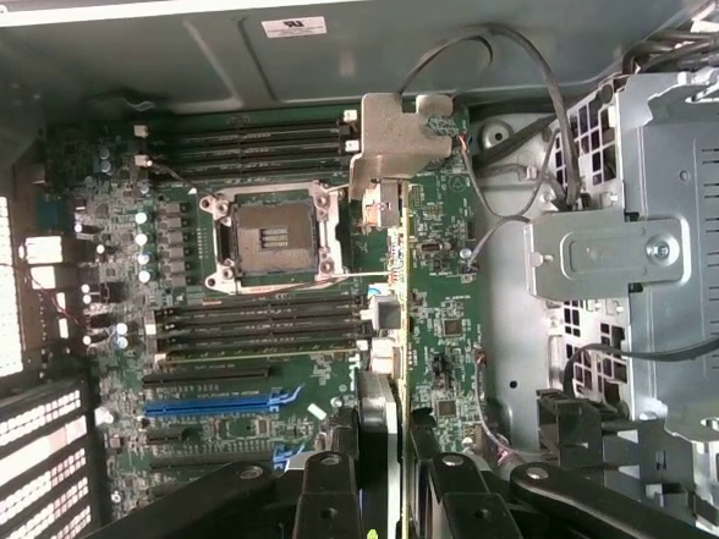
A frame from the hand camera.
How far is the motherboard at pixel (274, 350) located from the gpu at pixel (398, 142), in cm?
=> 23.9 centimeters
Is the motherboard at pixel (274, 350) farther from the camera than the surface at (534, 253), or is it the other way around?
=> the motherboard at pixel (274, 350)
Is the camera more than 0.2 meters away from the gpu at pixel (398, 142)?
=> no
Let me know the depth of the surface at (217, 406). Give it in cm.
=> 34.0 centimeters
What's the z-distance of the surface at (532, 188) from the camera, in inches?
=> 14.2 inches
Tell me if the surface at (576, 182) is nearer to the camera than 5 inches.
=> no
